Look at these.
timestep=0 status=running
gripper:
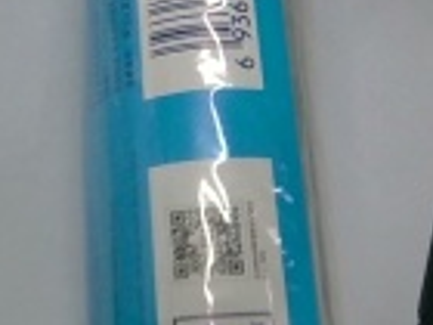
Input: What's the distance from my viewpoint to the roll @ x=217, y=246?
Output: The distance between the lens and the roll @ x=217, y=246 is 133 mm.
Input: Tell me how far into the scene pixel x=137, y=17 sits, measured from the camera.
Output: Looking through the camera, pixel x=137, y=17 is about 150 mm away.
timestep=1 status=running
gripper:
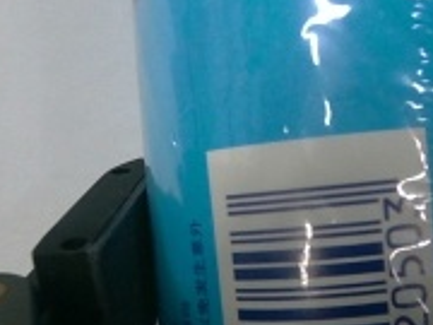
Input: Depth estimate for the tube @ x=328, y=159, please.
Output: Looking through the camera, the tube @ x=328, y=159 is about 52 mm away.
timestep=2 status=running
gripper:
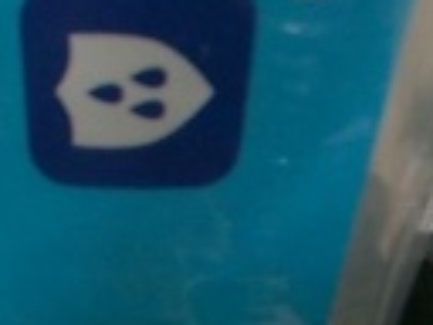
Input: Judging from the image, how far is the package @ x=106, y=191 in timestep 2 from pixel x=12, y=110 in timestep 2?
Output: Between the package @ x=106, y=191 in timestep 2 and pixel x=12, y=110 in timestep 2, the distance is 9 mm.
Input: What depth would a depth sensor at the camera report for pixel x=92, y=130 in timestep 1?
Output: The distance between the camera and pixel x=92, y=130 in timestep 1 comes out to 118 mm.
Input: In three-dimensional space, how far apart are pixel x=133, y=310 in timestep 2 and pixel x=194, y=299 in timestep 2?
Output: Pixel x=194, y=299 in timestep 2 lies at a distance from pixel x=133, y=310 in timestep 2 of about 5 mm.
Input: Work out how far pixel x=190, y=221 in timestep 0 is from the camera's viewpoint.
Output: From the lens, pixel x=190, y=221 in timestep 0 is about 134 mm away.
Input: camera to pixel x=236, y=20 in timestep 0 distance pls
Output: Pixel x=236, y=20 in timestep 0 lies at roughly 149 mm from the camera.
